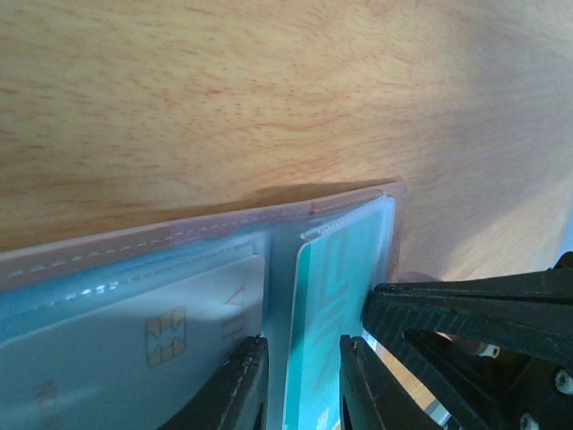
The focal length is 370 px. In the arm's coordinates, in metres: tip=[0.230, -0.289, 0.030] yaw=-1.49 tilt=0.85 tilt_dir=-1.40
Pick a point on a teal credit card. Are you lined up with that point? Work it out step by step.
Teal credit card: at (341, 263)
Spot straight below the gripper: (278, 340)
Gap right in the picture ≈ 0.028 m
Gap up in the picture ≈ 0.012 m
Picture right, in the arm's axes = (cos(yaw), sin(yaw)) = (cos(-1.49), sin(-1.49)) = (0.081, -0.997)
Picture up, in the arm's axes = (-sin(yaw), cos(yaw)) = (0.997, 0.081)
Move = gap right × picture right + gap up × picture up = 0.028 × (0.081, -0.997) + 0.012 × (0.997, 0.081) = (0.014, -0.027) m
Target = tip + move = (0.230, -0.289) + (0.014, -0.027) = (0.244, -0.316) m
Distance to move = √(0.014² + (-0.027)²) = 0.030 m
Lined up (within 0.02 m)? 0.030 ≥ 0.02, so no
